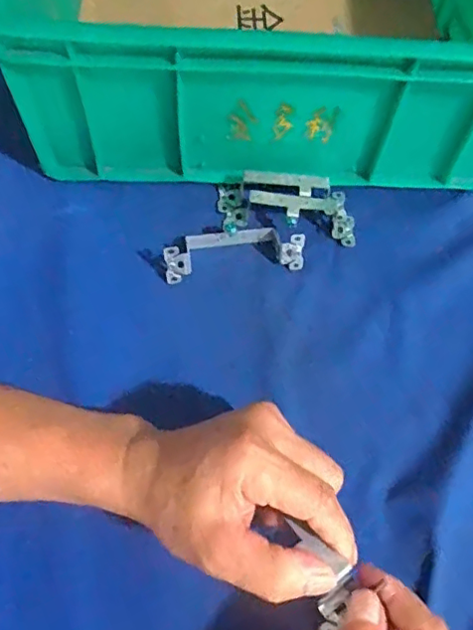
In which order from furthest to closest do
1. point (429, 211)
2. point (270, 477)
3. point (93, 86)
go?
point (429, 211), point (93, 86), point (270, 477)

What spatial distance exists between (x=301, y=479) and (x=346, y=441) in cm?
11.2

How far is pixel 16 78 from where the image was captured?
38.2cm

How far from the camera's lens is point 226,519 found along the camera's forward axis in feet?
0.920

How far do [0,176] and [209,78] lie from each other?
20.5 cm

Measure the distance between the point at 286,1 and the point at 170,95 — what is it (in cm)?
27.4

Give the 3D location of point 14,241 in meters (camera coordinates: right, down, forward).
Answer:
(-0.181, -0.060, 0.469)

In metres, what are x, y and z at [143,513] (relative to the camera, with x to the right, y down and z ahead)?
(-0.048, 0.103, 0.305)

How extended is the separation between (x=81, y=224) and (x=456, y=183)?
31.9 centimetres

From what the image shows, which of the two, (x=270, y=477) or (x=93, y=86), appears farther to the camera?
(x=93, y=86)

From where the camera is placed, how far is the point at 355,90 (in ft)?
1.281

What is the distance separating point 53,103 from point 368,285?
0.277 m

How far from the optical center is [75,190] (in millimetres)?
462

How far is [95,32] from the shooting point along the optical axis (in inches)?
13.44

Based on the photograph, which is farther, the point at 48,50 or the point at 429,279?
the point at 429,279

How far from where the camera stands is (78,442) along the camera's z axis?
12.61 inches

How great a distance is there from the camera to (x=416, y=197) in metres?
0.479

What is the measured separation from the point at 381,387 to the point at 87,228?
261 mm

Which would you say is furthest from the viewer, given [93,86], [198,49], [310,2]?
[310,2]

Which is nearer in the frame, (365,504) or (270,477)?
(270,477)

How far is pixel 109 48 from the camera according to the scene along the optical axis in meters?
0.349

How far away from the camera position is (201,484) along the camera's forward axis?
28.5 centimetres

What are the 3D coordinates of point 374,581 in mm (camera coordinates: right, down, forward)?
(70, 135, 290)
